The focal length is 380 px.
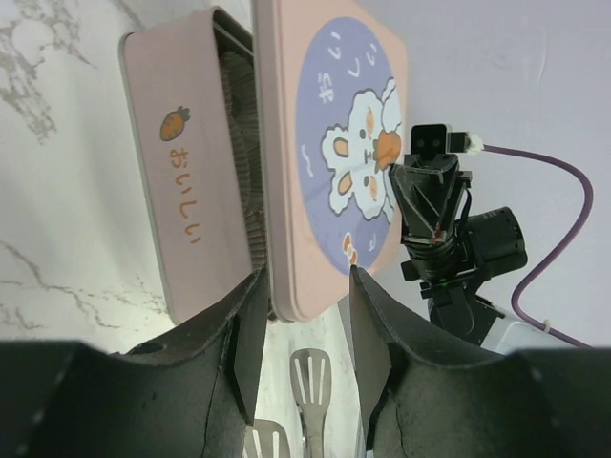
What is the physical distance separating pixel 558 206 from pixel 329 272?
1.519 ft

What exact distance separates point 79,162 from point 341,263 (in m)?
0.15

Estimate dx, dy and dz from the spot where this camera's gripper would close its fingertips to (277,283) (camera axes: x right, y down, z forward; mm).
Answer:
(-15, 8, 36)

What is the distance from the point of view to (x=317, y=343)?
477 mm

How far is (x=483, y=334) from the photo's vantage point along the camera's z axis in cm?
40.2

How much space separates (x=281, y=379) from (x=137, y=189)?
0.23m

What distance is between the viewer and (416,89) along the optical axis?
50.7 cm

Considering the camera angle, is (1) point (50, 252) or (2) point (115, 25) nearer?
(1) point (50, 252)

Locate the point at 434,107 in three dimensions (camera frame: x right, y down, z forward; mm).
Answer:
(170, -169, 512)

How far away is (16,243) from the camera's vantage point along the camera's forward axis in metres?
0.14

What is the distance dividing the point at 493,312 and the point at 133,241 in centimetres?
36.7

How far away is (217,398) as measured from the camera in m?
0.07

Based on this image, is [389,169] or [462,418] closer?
[462,418]

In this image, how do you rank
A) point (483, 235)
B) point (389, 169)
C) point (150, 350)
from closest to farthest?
point (150, 350), point (389, 169), point (483, 235)

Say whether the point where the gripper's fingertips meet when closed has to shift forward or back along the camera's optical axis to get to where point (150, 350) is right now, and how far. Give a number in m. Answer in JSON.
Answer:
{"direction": "back", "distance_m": 0.079}

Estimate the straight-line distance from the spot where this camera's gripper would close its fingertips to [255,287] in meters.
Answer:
0.04

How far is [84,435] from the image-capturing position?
0.04 meters

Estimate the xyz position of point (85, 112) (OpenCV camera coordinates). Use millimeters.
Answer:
(-107, -56, 177)

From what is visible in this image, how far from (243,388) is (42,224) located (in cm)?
11.5

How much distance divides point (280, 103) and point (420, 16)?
15.63 inches

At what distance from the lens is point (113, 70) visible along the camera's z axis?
197mm

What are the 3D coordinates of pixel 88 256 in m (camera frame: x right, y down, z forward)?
(-0.101, 0.012, 0.168)

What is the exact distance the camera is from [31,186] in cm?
14.7

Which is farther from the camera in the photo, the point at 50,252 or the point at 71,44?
the point at 71,44

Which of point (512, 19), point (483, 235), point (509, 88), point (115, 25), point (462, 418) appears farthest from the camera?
point (509, 88)

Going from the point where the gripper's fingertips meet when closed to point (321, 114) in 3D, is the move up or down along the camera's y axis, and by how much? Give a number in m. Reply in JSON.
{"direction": "up", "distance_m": 0.081}

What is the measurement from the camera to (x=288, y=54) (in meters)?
0.17
